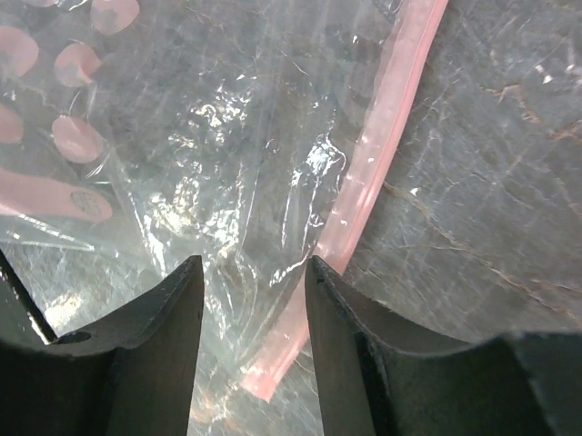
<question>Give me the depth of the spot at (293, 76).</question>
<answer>~0.199 m</answer>
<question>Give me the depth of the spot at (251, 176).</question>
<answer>~0.203 m</answer>
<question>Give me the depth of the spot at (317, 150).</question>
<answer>~0.199 m</answer>
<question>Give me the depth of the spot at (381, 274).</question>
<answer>~0.198 m</answer>
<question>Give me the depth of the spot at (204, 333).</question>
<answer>~0.210 m</answer>
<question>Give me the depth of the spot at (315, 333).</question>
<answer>~0.123 m</answer>
